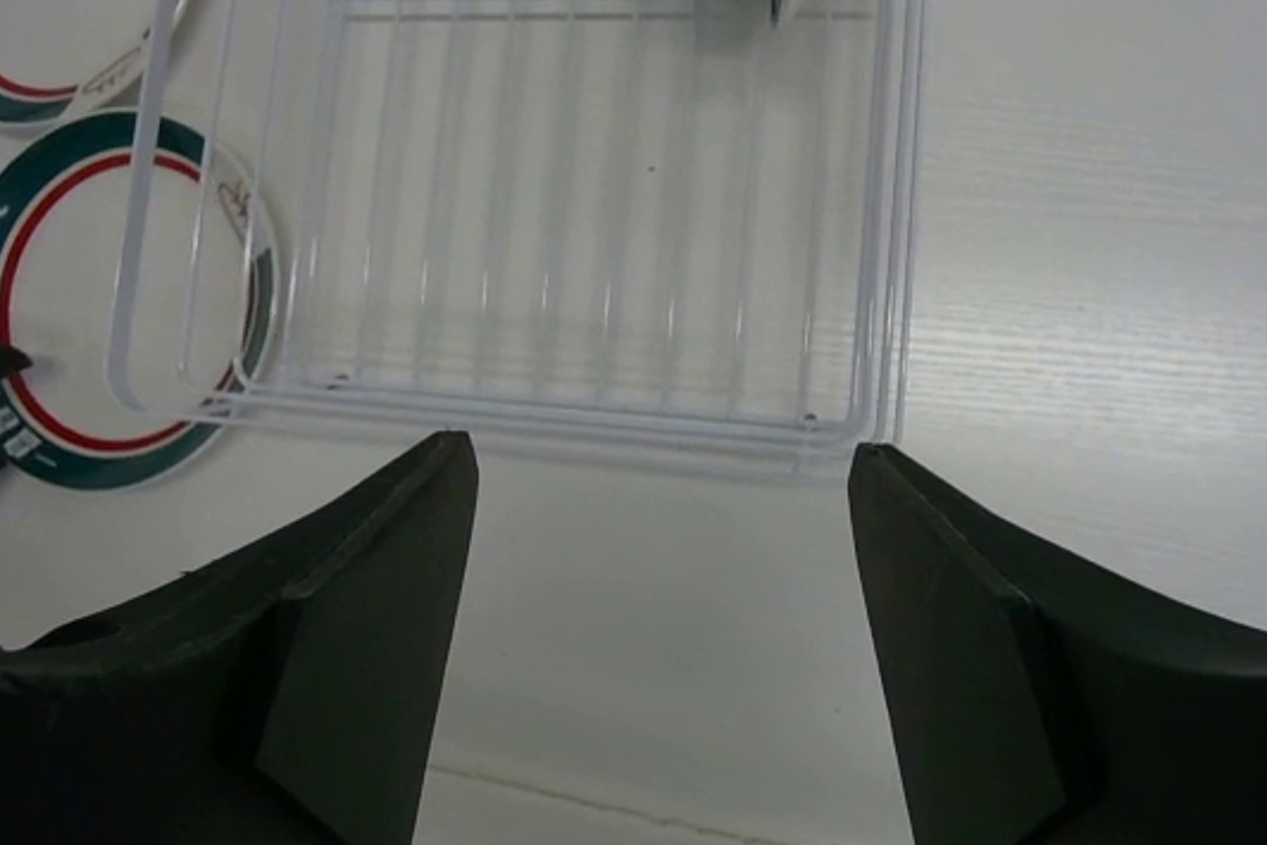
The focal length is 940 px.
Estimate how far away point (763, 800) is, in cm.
40.8
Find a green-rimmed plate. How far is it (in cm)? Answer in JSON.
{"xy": [39, 253], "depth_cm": 51.1}
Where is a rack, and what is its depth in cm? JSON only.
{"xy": [589, 208], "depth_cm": 45.3}
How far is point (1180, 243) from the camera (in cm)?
39.9
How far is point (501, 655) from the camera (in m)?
0.437
